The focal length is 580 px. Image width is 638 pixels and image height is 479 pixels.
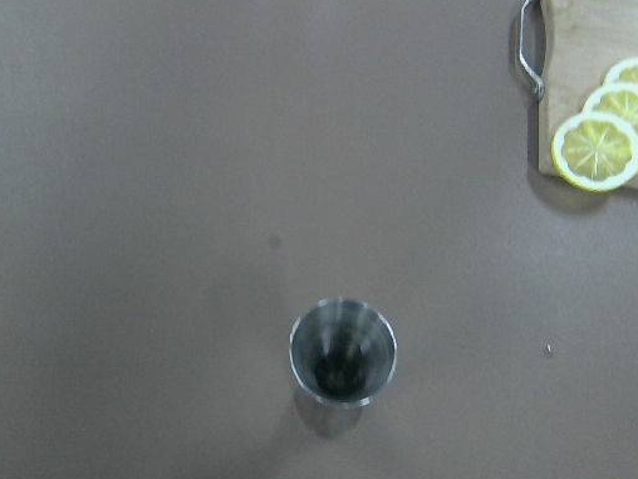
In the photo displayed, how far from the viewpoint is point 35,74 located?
0.456 m

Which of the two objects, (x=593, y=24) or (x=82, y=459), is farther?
(x=593, y=24)

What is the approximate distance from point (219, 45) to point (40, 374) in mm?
284

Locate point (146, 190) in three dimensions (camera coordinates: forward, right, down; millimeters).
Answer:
(417, -125, -35)

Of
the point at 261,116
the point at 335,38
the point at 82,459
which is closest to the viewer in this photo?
the point at 82,459

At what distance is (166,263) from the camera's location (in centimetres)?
39.4

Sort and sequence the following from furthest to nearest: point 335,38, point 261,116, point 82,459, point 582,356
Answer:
point 335,38, point 261,116, point 582,356, point 82,459

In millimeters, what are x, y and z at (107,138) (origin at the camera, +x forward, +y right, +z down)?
(434, -159, -76)

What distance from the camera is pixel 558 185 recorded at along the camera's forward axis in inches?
16.90

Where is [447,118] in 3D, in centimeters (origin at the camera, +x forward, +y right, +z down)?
(45.0, 9.7, -9.1)

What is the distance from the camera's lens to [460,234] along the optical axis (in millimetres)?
411

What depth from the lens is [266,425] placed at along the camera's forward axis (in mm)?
353

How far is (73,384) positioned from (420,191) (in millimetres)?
267

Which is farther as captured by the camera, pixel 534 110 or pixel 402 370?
pixel 534 110

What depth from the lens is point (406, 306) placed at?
0.388m

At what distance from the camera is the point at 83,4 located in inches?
19.19

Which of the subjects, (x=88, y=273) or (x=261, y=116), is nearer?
(x=88, y=273)

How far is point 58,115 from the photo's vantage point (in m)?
0.441

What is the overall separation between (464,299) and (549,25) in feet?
0.786

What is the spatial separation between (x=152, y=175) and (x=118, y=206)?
3.4 centimetres

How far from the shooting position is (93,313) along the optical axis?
0.378m

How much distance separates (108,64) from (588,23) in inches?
14.93

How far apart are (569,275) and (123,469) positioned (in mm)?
311
